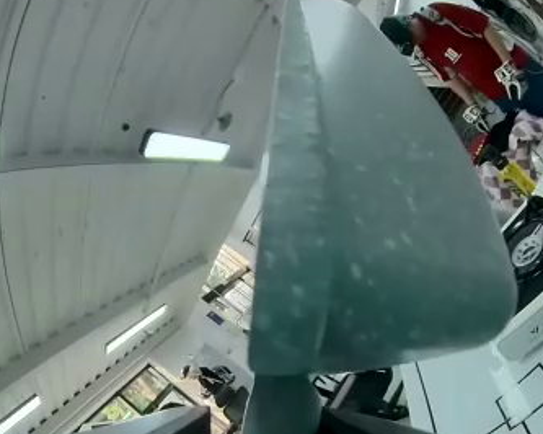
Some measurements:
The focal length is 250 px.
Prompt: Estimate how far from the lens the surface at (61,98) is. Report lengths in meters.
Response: About 1.28 m

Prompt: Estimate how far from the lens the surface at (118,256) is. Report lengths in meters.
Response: About 2.47 m

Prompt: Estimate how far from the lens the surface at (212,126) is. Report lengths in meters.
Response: About 2.89 m

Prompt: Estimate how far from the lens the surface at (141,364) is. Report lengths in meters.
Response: About 3.66 m

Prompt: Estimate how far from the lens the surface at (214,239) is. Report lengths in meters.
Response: About 4.60 m

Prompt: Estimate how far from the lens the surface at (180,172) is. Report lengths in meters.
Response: About 2.77 m

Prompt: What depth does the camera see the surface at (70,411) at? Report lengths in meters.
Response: About 2.31 m

